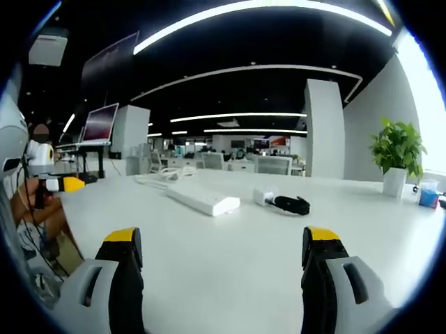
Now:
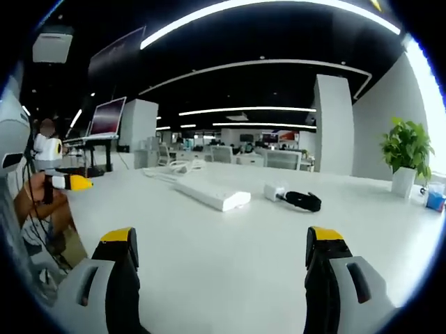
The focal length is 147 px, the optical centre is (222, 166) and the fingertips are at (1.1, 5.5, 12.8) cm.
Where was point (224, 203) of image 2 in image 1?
[214, 208]
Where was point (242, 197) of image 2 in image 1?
[232, 203]
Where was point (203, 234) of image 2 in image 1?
[194, 238]
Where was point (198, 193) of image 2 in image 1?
[189, 198]
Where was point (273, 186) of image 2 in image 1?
[262, 191]
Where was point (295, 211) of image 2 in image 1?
[284, 215]
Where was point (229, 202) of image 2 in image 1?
[219, 208]
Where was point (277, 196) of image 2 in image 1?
[265, 201]
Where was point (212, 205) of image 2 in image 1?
[202, 210]
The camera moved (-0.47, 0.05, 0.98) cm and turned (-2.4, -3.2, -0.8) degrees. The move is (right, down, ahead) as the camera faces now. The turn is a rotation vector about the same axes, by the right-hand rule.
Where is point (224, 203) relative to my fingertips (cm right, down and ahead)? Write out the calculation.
In image 1: (214, 208)
Lens distortion: small
Without the rotation = (214, 208) rotated by (2.4, 3.2, 0.8) degrees = (222, 201)
Shift in x = 222 − 224 = -2 px, too small to triangulate
Depth by eye ≈ 28.3 cm
Right of the camera ≈ 0.5 cm
Down from the camera ≈ 7.3 cm
Offset = (right, down, depth) − fingertips = (0.5, 7.3, 28.3) − (1.1, 5.5, 12.8) = (-0.6, 1.8, 15.5) cm
Would the fingertips close on that exact spot? no
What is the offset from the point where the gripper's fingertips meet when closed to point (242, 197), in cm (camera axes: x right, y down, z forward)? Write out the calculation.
In image 1: (232, 203)
Lens distortion: small
Without the rotation = (232, 203) rotated by (2.4, 3.2, 0.8) degrees = (240, 197)
Shift in x = 240 − 242 = -2 px, too small to triangulate
Depth by eye ≈ 32.5 cm
Right of the camera ≈ 4.7 cm
Down from the camera ≈ 7.2 cm
Offset = (right, down, depth) − fingertips = (4.7, 7.2, 32.5) − (1.1, 5.5, 12.8) = (3.6, 1.7, 19.7) cm
Would the fingertips close on that exact spot? no
